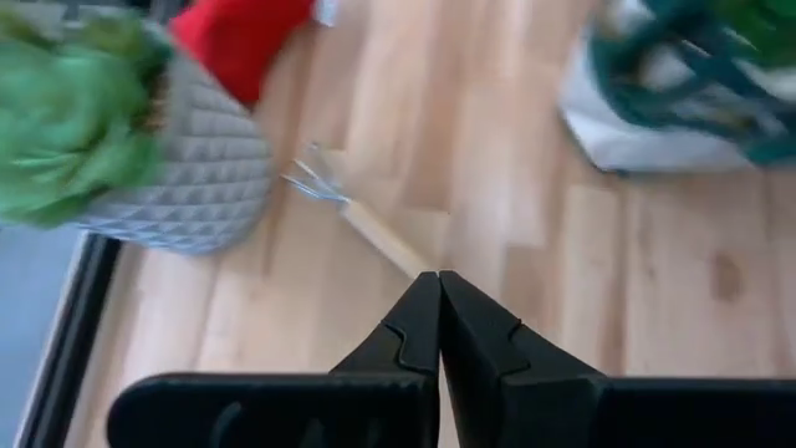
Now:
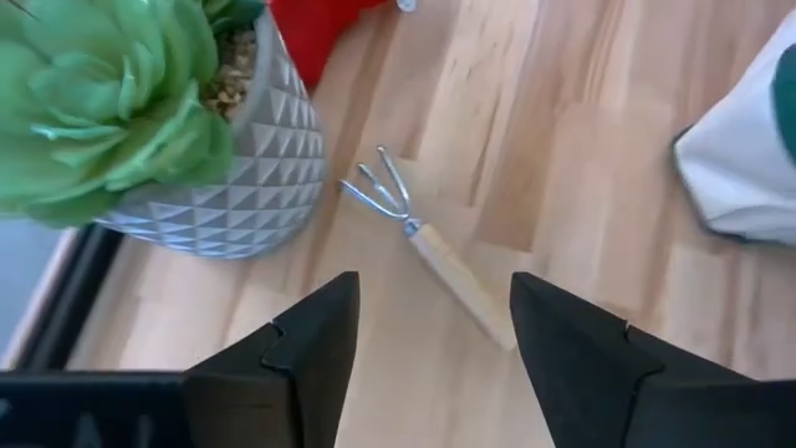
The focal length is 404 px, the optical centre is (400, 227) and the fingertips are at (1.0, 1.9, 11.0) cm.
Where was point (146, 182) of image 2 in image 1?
[100, 189]
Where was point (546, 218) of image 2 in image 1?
[459, 179]
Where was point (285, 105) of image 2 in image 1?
[210, 119]
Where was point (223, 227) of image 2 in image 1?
[179, 220]
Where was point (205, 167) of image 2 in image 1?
[142, 174]
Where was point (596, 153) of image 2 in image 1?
[497, 117]
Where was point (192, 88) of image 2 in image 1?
[123, 119]
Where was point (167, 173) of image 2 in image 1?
[113, 181]
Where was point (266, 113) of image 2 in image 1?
[188, 128]
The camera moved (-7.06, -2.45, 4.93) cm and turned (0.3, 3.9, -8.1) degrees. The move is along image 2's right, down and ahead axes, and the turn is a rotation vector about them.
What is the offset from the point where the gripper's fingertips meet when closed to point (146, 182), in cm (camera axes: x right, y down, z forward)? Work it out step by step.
Same point in image 1: (100, 189)
Lens distortion: small
Without the rotation = (100, 189) rotated by (-0.3, -3.9, 8.1) degrees = (64, 143)
Shift in x = 64 - 146 = -82 px
Pixels from centre = 64 - 400 = -336 px
Depth = (focal length · move right - pixels from centre · move ahead) / shift = (404 · (-7.06) - (-336) · 4.93) / (-82) = (-2852.24 - (-1656.48)) / (-82) = -1195.76 / (-82) = 14.6 cm
Right of the camera = (x - centre x) · depth / focal length = (146 - 400) · 14.6 / 404 = -9.2 cm
Down from the camera = (y - centre y) · depth / focal length = (182 - 227) · 14.6 / 404 = -1.6 cm
From the fingertips = (right, down, depth) - fingertips = (-9.2, -1.6, 14.6) - (1.0, 1.9, 11.0) = (-10.2, -3.5, 3.6) cm
Would the fingertips close on that exact spot? no
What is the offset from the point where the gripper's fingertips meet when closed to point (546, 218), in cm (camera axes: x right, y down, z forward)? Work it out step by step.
Same point in image 1: (459, 179)
Lens distortion: small
Without the rotation = (459, 179) rotated by (-0.3, -3.9, 8.1) degrees = (437, 188)
Shift in x = 437 - 546 = -109 px
Pixels from centre = 437 - 400 = 37 px
Depth = (focal length · move right - pixels from centre · move ahead) / shift = (404 · (-7.06) - 37 · 4.93) / (-109) = (-2852.24 - 182.41) / (-109) = -3034.65 / (-109) = 27.8 cm
Right of the camera = (x - centre x) · depth / focal length = (546 - 400) · 27.8 / 404 = 10.0 cm
Down from the camera = (y - centre y) · depth / focal length = (218 - 227) · 27.8 / 404 = -0.6 cm
From the fingertips = (right, down, depth) - fingertips = (10.0, -0.6, 27.8) - (1.0, 1.9, 11.0) = (9.0, -2.5, 16.8) cm
Would the fingertips close on that exact spot? no
